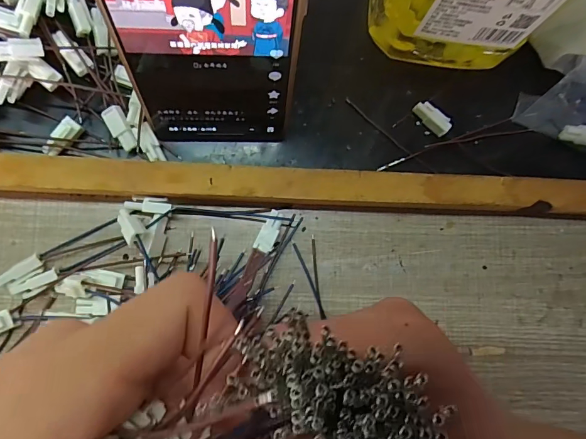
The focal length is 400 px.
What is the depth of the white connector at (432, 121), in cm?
25.6
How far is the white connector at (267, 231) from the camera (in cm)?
23.3
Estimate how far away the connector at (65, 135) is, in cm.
23.1
